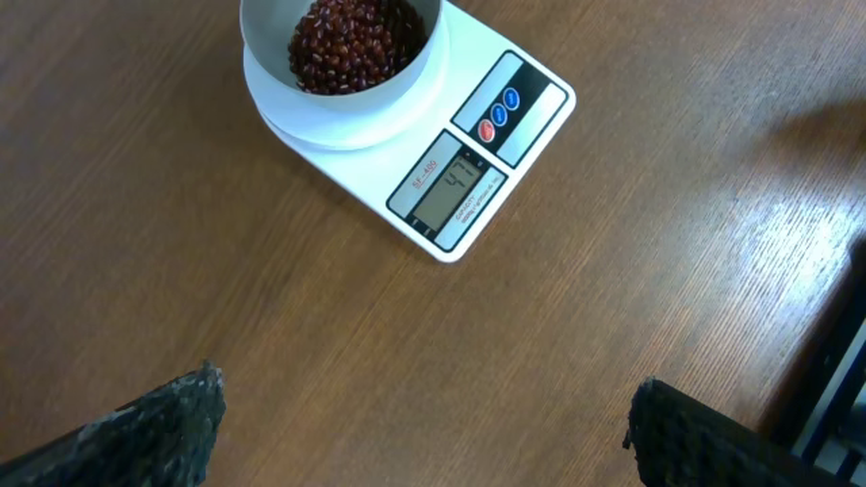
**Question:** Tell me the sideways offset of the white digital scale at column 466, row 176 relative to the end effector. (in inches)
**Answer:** About 1 inch right.

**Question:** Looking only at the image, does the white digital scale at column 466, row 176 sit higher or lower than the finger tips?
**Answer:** In the image, the white digital scale at column 466, row 176 appears higher than the finger tips.

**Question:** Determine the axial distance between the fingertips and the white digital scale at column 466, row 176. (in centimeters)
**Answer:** 22 centimeters forward.

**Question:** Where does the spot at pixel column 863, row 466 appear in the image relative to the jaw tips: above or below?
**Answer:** The spot at pixel column 863, row 466 appears below the jaw tips in the image.

